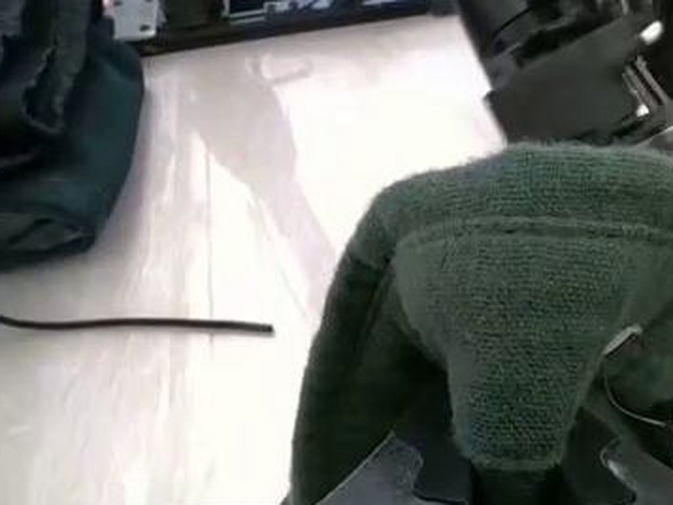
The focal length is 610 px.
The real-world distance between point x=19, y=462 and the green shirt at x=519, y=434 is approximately 14 inches.
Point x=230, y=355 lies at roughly 15 inches from the camera.
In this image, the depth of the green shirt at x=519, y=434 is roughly 3 inches.
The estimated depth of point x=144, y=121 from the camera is 22 inches.
